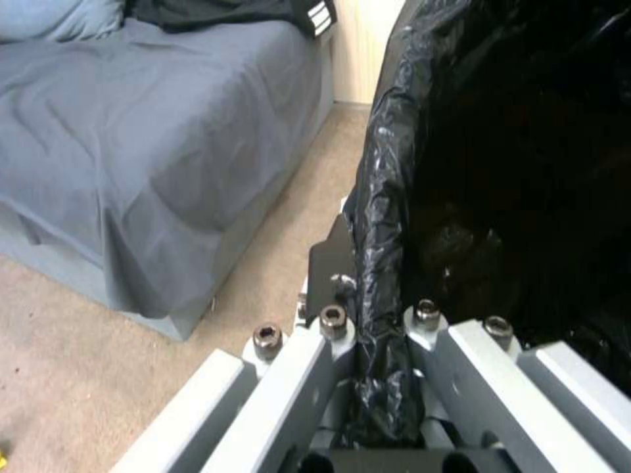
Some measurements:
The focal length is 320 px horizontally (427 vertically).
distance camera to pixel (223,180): 550 millimeters
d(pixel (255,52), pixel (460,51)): 561 millimeters
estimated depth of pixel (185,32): 754 millimeters
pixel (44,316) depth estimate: 697 millimeters
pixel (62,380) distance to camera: 594 millimeters
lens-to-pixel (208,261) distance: 495 millimeters
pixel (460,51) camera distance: 137 millimeters
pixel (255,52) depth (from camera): 624 millimeters
